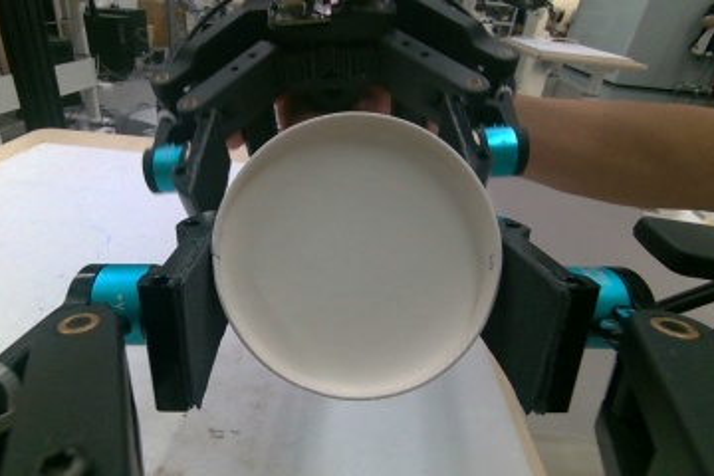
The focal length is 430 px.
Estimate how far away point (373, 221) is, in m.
0.084
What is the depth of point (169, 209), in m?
0.438
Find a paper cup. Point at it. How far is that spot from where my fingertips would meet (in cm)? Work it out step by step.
Where the fingertips would meet: pixel (346, 266), depth: about 11.4 cm
Paper cup: pixel (357, 242), depth: about 8.4 cm
Ahead = object depth - fingertip depth = 8.4 - 11.4 = -3.0 cm
Right of the fingertips: about 0.0 cm
Down from the fingertips: about -0.6 cm
Straight-line distance = sqrt(ahead^2 + right^2 + down^2) = sqrt((-3.0)^2 + 0.0^2 + (-0.6)^2) = 3.1 cm
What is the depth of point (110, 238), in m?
0.379
